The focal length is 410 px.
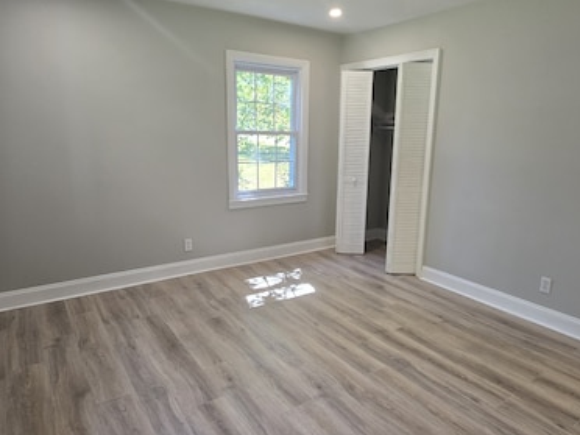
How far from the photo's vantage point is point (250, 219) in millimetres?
4455

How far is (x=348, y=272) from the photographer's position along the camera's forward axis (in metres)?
4.27

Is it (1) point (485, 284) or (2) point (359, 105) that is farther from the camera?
(2) point (359, 105)

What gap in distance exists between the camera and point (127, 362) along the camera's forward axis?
8.60ft

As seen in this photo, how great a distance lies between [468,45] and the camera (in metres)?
3.40

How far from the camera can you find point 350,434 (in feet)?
6.44

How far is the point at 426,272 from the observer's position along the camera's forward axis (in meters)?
3.99

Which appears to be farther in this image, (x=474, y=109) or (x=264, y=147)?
(x=264, y=147)

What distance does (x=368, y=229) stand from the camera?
5.66 metres

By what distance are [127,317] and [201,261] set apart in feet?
3.57

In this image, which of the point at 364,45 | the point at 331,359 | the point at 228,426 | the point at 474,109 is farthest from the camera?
the point at 364,45

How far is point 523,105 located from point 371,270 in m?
2.14

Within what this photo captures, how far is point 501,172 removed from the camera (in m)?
3.26

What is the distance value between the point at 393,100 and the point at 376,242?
193 centimetres

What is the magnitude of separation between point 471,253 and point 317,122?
220 cm

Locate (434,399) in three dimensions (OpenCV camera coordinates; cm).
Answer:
(81, 101, 220)

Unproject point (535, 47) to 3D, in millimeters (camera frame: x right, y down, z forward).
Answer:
(1832, -1257, 2929)

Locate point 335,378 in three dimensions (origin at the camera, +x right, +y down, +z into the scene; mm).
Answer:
(285, 962, 2422)

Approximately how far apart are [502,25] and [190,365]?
3364 millimetres

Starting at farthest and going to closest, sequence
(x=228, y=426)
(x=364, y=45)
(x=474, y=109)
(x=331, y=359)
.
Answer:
1. (x=364, y=45)
2. (x=474, y=109)
3. (x=331, y=359)
4. (x=228, y=426)

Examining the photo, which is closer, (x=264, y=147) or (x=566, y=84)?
(x=566, y=84)

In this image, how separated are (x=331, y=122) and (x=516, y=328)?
9.53ft

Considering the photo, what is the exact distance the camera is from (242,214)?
4.39 meters
